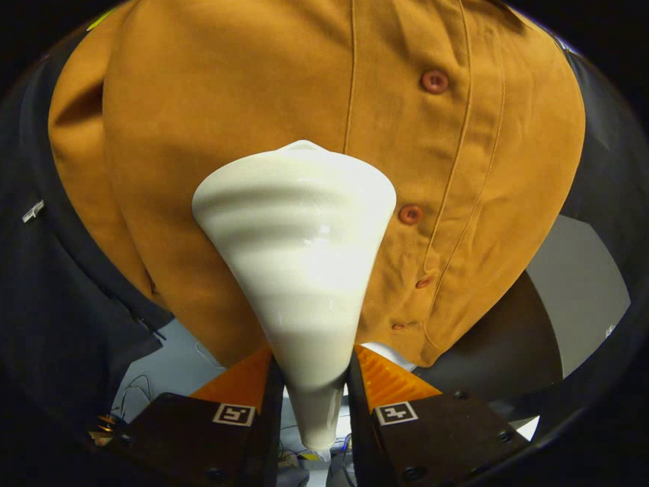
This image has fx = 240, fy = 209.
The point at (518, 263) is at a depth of 17.7 cm.
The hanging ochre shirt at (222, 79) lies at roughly 7.4 cm from the camera.
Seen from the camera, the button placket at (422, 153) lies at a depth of 11.5 cm.
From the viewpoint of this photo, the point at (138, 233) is 11.1 cm away.
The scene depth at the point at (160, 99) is 7.1 cm.
